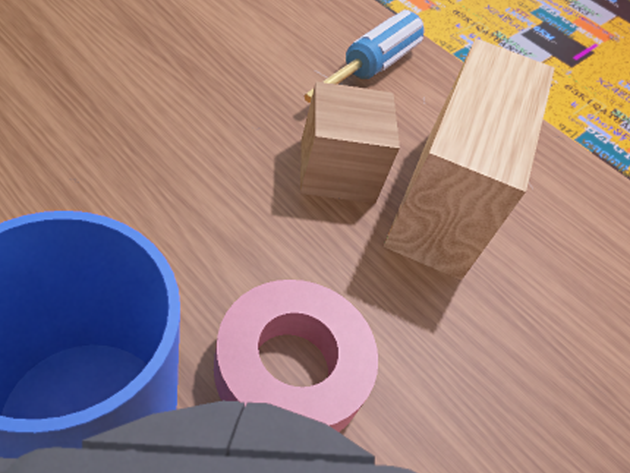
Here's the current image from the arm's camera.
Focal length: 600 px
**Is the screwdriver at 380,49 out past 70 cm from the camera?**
Nope

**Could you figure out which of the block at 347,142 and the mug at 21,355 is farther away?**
The block

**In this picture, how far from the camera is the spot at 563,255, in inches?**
About 12.5 in

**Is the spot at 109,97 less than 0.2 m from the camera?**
Nope

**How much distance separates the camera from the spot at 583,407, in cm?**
About 26.5 cm

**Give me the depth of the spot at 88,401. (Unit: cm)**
About 21.8 cm

